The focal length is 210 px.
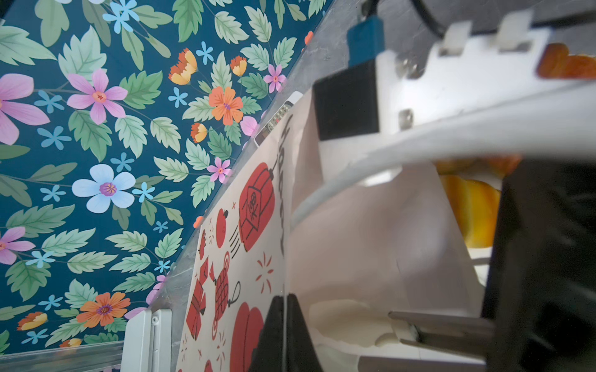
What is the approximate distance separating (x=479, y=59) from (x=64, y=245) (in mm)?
554

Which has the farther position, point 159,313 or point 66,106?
point 159,313

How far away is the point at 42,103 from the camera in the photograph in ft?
0.96

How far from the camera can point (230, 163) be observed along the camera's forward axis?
0.51m

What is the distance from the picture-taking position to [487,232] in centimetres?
17.4

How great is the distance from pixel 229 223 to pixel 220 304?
0.07m

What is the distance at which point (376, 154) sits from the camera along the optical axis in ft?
0.24

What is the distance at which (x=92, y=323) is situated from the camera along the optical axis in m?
0.44

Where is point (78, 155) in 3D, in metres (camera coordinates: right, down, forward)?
(-0.336, -0.051, 0.335)

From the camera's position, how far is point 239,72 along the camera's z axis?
0.44 meters

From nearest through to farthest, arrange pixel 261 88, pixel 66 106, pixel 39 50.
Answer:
pixel 39 50 → pixel 66 106 → pixel 261 88

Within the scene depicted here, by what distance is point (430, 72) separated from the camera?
6.8 cm

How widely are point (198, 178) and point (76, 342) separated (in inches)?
16.01

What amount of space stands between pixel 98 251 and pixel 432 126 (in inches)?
21.39

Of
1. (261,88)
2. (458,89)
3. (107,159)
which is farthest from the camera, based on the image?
(261,88)

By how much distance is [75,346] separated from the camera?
436 mm

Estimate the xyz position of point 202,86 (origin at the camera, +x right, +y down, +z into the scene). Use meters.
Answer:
(-0.165, -0.189, 0.411)

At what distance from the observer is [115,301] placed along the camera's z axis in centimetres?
45.4

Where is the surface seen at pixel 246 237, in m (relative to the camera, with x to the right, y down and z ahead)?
(-0.032, 0.036, 0.165)

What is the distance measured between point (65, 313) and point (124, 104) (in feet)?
1.30

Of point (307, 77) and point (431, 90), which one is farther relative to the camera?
point (307, 77)

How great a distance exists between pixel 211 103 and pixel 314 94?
1.323 feet
